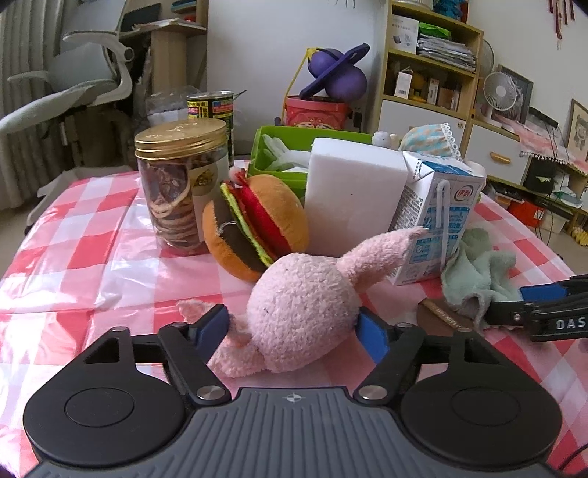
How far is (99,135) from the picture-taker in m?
1.239

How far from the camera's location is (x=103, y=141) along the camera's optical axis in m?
1.287

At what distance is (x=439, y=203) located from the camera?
7.01 inches

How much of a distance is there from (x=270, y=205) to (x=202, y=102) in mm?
166

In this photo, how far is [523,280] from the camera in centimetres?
23.6

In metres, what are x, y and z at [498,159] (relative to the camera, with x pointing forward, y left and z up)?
(0.891, -0.883, 0.385)

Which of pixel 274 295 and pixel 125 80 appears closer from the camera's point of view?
pixel 274 295

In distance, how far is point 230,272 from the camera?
194 millimetres

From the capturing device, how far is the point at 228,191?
6.94 inches

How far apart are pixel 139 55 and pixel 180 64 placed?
27.9 cm

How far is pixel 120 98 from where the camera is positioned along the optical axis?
2.601 ft

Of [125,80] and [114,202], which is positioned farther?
[125,80]

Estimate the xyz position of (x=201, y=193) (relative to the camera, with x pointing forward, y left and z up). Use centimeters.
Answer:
(21.2, 7.5, 4.5)

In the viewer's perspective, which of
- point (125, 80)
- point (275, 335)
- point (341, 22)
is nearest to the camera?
point (275, 335)

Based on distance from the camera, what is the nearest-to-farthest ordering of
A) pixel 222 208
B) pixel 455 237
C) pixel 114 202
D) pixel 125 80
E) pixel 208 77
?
pixel 222 208 < pixel 455 237 < pixel 114 202 < pixel 125 80 < pixel 208 77

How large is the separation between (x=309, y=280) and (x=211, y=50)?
1.400m

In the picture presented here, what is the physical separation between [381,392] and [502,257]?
9.46 inches

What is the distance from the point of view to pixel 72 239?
0.243 m

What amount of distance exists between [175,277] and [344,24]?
125.3cm

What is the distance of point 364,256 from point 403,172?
76 mm

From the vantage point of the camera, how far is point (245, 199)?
0.175 meters

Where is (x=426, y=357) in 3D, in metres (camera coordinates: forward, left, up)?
(0.085, -0.048, -0.039)
